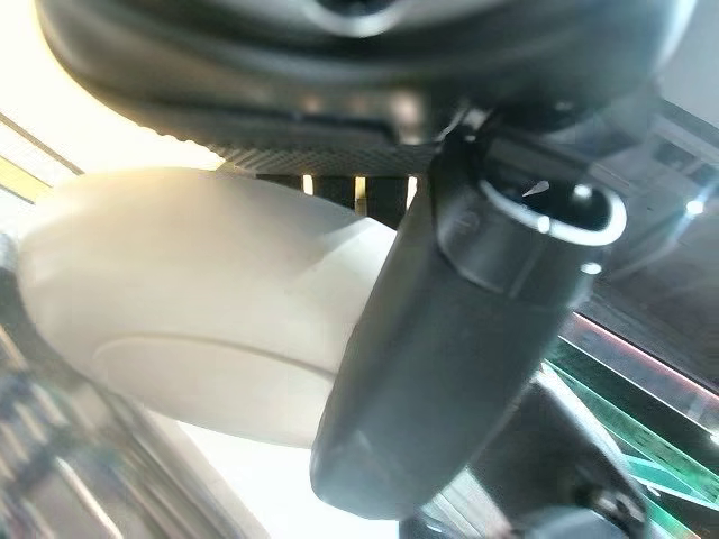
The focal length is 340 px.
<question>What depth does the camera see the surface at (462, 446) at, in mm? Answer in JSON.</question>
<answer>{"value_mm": 69}</answer>
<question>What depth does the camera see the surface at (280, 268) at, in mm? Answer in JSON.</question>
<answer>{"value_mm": 82}</answer>
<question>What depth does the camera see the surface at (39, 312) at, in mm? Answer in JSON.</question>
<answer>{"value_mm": 98}</answer>
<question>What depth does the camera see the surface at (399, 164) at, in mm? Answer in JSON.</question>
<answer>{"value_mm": 70}</answer>
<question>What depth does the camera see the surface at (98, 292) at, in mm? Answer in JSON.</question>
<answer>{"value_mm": 89}</answer>
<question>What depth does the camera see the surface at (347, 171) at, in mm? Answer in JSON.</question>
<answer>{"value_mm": 76}</answer>
